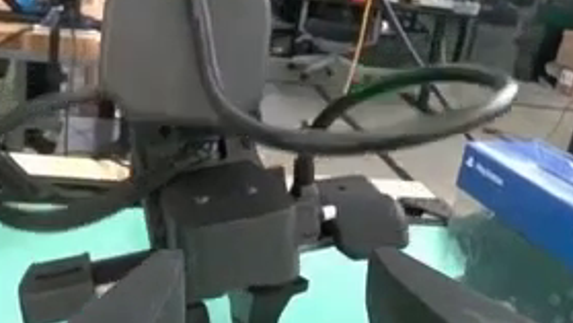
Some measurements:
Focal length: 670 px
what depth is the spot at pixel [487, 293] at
57 cm
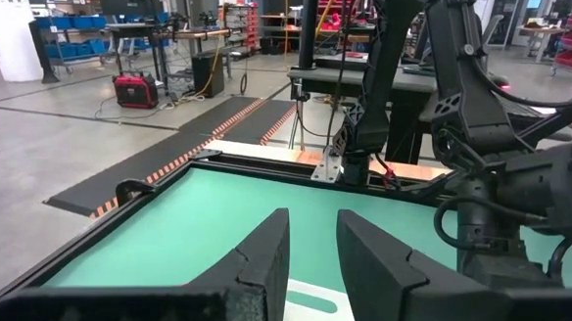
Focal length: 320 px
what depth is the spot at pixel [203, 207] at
59 cm
